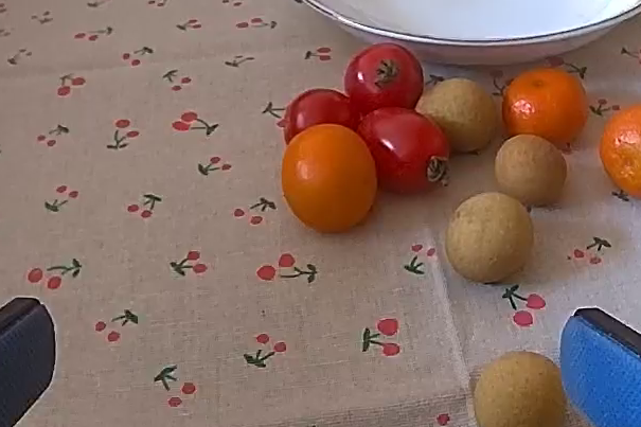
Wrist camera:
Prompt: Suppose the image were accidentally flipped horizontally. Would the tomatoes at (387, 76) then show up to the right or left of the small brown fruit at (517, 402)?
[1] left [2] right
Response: 2

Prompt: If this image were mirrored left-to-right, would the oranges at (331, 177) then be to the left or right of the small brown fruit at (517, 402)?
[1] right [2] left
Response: 1

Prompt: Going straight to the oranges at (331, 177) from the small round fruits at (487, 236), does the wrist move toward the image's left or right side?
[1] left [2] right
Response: 1

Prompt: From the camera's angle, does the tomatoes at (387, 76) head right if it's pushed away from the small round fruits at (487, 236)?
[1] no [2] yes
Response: 1

